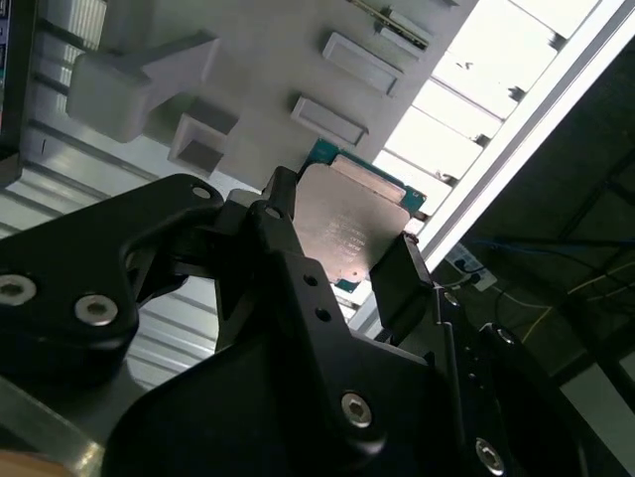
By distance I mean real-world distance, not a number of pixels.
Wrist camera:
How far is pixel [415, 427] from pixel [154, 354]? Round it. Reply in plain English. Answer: It's about 45 cm.
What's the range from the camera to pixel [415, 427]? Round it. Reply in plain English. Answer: About 7 cm.
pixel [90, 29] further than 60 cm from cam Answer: no
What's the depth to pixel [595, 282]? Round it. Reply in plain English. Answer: Estimated at 136 cm.
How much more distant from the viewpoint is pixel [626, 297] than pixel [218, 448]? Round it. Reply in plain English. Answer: I'd say 133 cm.
